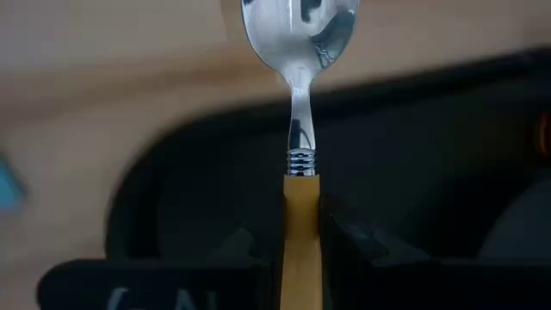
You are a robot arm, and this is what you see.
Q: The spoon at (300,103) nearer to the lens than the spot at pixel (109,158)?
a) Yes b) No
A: a) Yes
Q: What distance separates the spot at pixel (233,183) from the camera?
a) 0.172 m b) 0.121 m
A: a) 0.172 m
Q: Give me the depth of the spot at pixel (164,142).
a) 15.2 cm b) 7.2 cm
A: a) 15.2 cm
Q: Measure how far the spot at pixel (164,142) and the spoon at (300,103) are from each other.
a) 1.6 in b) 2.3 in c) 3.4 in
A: c) 3.4 in
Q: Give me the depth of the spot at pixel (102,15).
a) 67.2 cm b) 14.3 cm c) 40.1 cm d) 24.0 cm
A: b) 14.3 cm
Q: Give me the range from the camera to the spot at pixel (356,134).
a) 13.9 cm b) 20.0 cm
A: b) 20.0 cm
